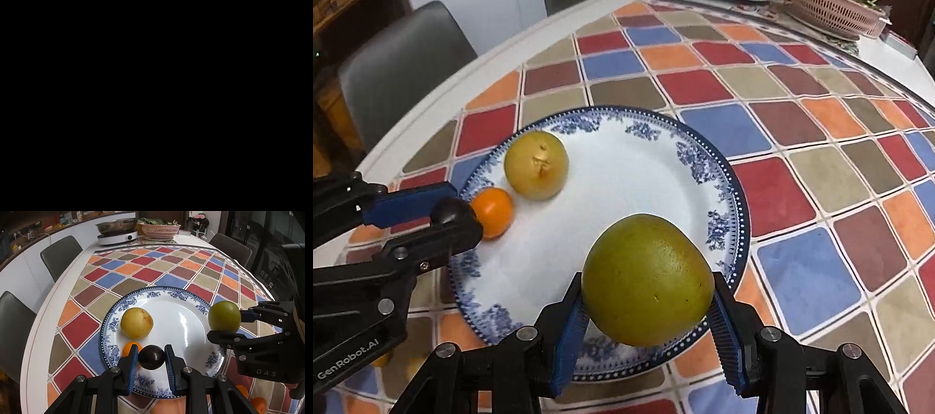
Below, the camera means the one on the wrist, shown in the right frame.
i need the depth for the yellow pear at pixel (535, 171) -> 17.5 cm
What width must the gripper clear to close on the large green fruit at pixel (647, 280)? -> 4.6 cm
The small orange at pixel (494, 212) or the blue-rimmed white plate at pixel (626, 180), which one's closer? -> the small orange
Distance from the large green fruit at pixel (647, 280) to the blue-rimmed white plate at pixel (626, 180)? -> 13.6 cm
